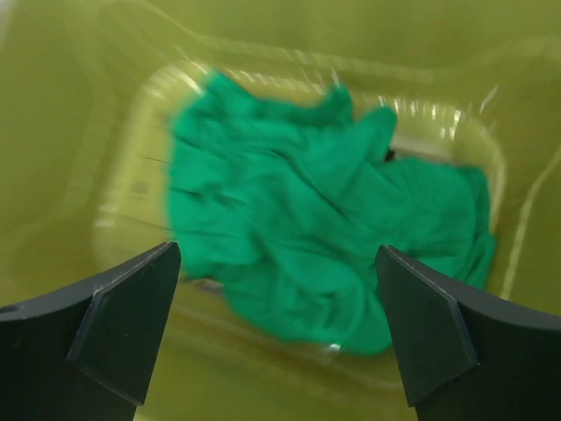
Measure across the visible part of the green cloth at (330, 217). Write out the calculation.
Real size ≈ 26.2 cm
Endpoints: (168, 202), (488, 232)
Size in pixels = √((488 − 168)² + (232 − 202)²) = 321 px
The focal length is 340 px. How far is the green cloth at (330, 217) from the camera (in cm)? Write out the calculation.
Distance from the camera = focal length × real size / size in pixels = 340 × 26.2 / 321 = 27.8 cm
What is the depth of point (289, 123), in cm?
28.7
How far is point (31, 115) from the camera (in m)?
0.266
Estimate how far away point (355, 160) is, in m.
0.264
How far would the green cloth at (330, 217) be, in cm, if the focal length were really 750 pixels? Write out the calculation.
Distance from the camera = focal length × real size / size in pixels = 750 × 26.2 / 321 = 61.2 cm
